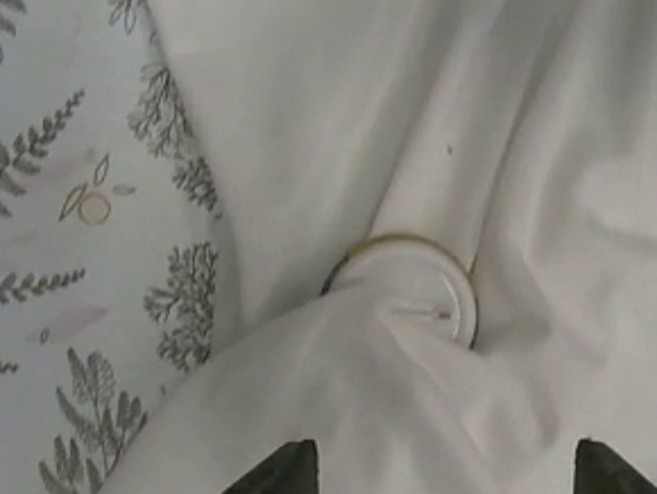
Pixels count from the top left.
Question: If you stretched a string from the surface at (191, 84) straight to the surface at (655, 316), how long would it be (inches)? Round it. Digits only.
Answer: 5

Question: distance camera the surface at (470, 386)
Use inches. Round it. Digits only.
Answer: 9

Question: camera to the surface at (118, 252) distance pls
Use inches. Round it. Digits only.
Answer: 9

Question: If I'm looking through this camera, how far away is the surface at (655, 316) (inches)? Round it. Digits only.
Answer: 10

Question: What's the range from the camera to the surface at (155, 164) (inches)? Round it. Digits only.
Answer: 9

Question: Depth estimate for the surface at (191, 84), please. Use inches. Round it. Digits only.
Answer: 9

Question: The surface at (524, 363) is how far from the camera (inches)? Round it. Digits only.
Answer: 9

